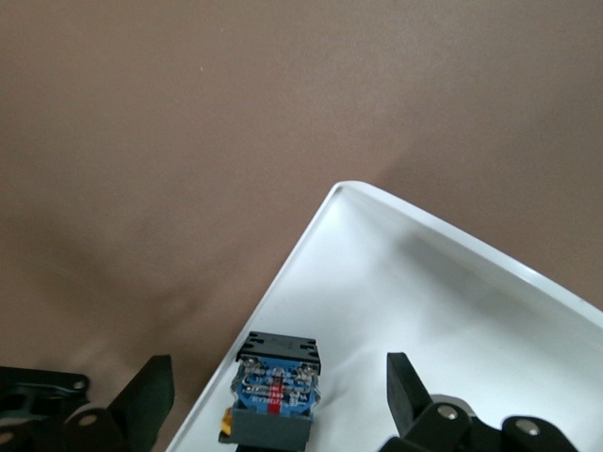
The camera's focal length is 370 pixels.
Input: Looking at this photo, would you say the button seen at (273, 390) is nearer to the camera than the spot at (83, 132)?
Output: Yes
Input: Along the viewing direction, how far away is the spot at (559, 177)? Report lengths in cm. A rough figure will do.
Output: 25 centimeters
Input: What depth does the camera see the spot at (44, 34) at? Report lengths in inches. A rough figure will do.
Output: 10 inches
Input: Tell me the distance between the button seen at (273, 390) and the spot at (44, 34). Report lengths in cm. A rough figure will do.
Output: 27 centimeters
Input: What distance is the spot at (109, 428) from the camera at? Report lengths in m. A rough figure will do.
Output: 0.10 meters
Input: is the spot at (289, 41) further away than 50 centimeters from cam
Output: No
